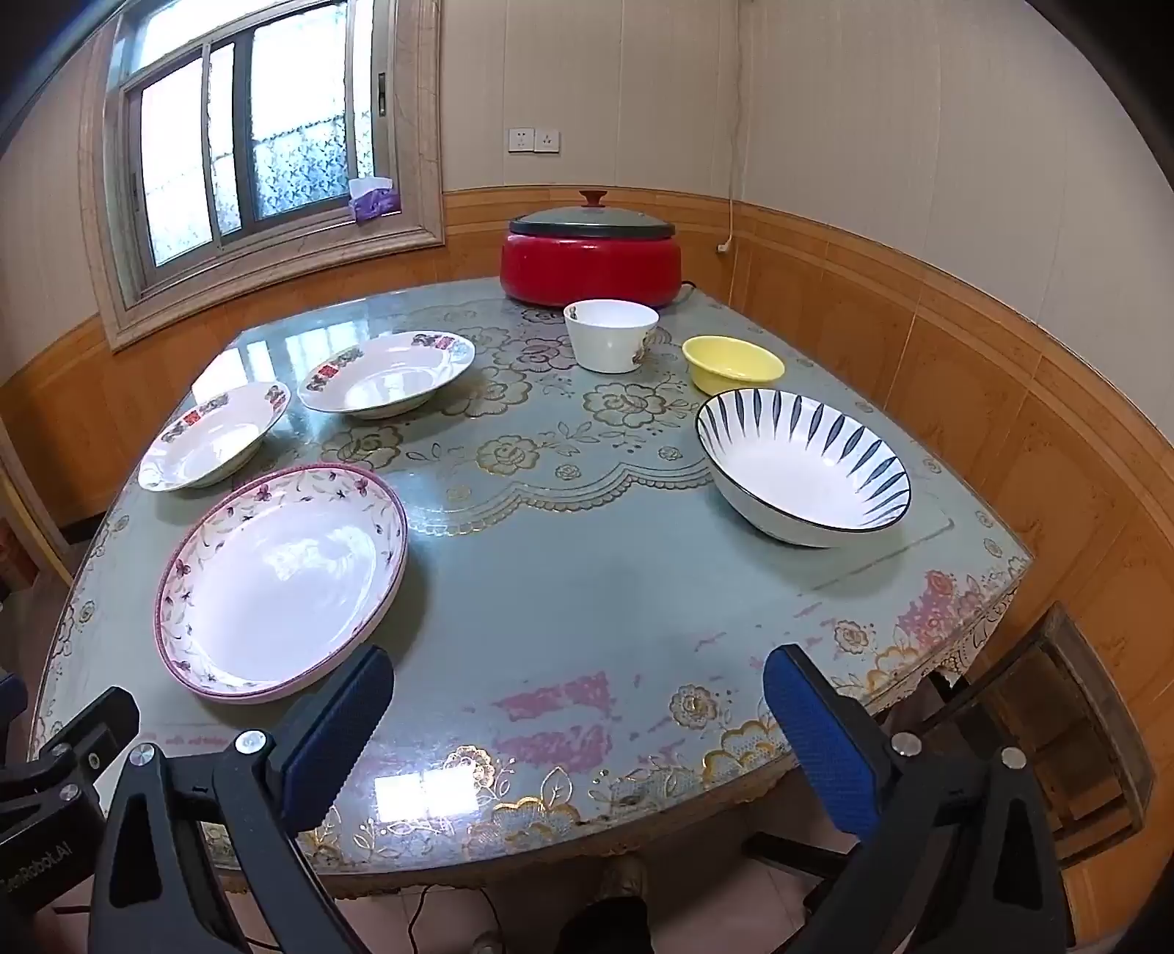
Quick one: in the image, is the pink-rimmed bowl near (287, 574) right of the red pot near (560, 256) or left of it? left
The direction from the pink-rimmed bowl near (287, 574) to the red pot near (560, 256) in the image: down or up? up
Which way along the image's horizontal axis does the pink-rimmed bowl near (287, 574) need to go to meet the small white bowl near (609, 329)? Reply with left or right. right
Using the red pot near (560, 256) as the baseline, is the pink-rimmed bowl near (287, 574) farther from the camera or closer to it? closer
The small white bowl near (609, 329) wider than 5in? no
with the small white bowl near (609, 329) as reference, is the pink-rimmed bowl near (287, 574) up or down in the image down
